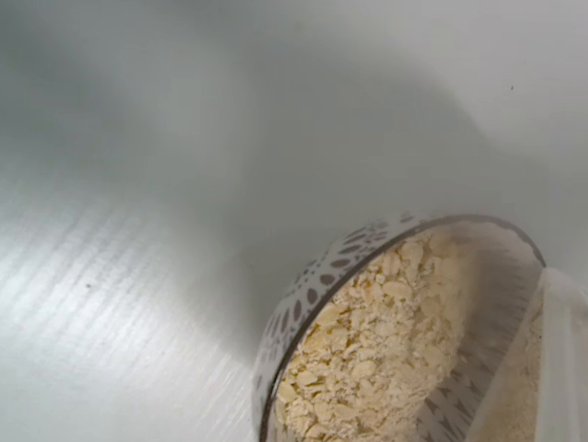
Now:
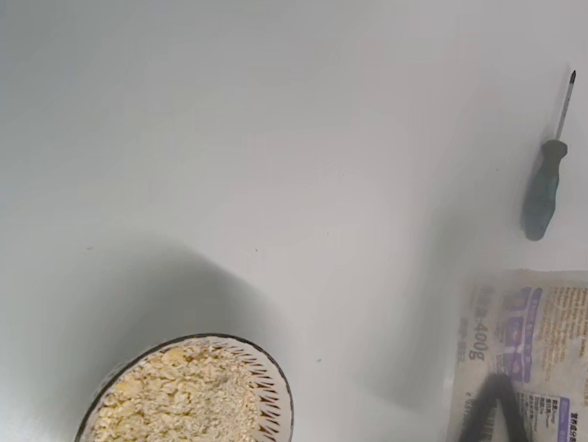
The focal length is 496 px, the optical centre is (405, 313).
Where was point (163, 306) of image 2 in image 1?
[381, 153]
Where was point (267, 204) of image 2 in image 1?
[548, 10]
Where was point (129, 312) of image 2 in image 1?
[337, 153]
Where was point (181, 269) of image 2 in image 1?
[417, 96]
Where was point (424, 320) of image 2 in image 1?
out of view
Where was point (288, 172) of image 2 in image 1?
out of view
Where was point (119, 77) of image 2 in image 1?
out of view
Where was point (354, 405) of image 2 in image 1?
hidden
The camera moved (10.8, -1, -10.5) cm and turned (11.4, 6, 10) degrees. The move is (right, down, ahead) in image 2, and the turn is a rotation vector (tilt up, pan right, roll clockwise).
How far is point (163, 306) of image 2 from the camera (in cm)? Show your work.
Same point in image 1: (381, 153)
Lens distortion: small, but non-square pixels can throw off triangulation
Depth by eye: about 29.0 cm
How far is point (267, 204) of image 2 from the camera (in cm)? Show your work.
Same point in image 1: (548, 10)
Lens distortion: small, but non-square pixels can throw off triangulation
Depth by eye: about 32.4 cm
